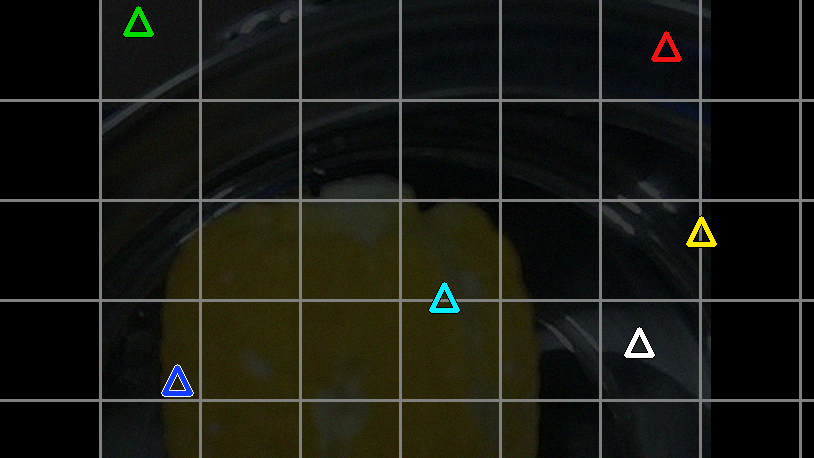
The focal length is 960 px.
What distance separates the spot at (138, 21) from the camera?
28.0 cm
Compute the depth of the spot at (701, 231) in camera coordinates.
23.1 cm
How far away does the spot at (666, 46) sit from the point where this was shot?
17.7 cm
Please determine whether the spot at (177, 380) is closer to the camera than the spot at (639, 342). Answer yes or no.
Yes
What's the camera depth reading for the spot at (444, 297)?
12.9 cm
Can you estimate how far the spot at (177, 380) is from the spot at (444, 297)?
3.8 cm
